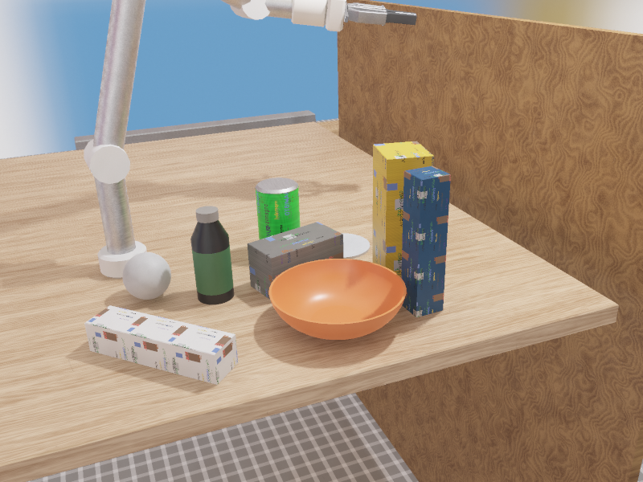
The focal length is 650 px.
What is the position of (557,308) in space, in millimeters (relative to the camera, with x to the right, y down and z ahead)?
(316, 90, 866)

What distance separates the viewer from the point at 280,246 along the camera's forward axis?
2.970 feet

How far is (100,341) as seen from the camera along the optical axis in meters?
0.786

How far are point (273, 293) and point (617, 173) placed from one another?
528 millimetres

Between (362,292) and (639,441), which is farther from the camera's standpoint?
(639,441)

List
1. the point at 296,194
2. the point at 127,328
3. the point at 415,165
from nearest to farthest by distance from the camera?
the point at 127,328
the point at 415,165
the point at 296,194

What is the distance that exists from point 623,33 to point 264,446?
1.515 metres

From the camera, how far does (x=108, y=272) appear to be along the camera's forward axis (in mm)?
975

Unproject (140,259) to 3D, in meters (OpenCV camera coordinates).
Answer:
(-0.249, 0.026, 0.889)

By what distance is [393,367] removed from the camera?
0.764 metres

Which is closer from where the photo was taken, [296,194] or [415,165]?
[415,165]

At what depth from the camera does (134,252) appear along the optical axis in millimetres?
982

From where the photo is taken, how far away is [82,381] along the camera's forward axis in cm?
74.5

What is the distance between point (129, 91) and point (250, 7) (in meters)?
0.267

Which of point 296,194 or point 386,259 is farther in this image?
point 296,194

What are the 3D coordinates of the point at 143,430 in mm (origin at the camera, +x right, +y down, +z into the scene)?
(-185, 197, 670)

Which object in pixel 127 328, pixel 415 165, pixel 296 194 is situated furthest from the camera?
pixel 296 194

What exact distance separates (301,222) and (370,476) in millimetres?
979

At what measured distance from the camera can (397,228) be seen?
2.933 ft

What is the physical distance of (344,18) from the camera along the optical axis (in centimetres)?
103.6

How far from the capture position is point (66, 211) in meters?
1.248

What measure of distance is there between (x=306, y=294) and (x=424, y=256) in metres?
0.174

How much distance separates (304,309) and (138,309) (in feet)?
0.758
